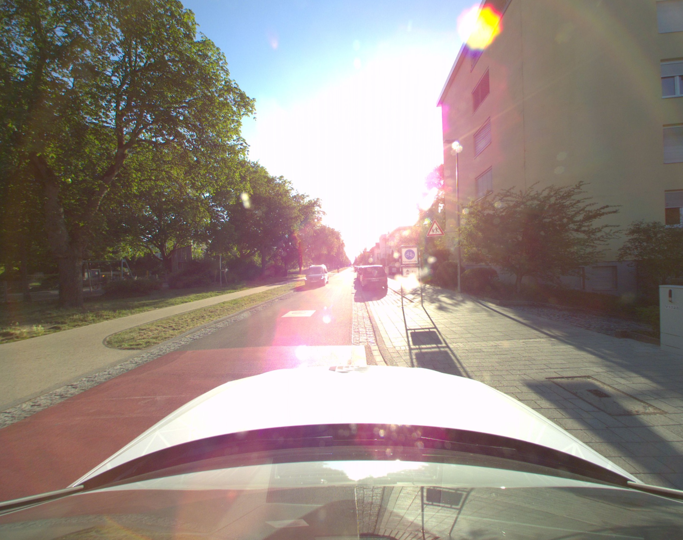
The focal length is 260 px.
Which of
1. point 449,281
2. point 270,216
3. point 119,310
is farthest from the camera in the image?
point 270,216

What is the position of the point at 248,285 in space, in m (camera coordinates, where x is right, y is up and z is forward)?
(-8.20, -1.41, 21.34)

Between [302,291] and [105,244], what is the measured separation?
40.5 feet

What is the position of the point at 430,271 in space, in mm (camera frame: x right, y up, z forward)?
(6811, -270, 20674)

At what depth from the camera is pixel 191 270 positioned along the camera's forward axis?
771 inches

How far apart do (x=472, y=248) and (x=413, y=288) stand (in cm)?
554

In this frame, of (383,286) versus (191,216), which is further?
(383,286)

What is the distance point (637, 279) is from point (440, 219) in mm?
26022

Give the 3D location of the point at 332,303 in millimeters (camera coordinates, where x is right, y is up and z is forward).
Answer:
(-580, -1524, 11124)

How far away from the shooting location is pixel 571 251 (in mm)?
9113

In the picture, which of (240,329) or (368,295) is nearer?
(240,329)

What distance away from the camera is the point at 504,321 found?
20.8 feet

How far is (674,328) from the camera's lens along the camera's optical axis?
3.78m

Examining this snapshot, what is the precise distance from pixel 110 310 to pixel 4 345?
3859 mm

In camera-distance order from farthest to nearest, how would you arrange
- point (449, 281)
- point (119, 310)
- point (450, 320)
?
point (449, 281) > point (119, 310) > point (450, 320)

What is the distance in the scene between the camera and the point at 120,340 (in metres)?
5.97

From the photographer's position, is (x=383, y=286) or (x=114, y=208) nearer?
(x=114, y=208)

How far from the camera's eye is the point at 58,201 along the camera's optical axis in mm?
8652

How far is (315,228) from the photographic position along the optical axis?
1746 inches

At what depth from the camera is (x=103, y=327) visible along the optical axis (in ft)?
24.0

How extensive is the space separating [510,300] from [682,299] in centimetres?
506

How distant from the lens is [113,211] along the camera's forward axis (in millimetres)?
11827

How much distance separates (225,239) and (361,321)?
15506mm
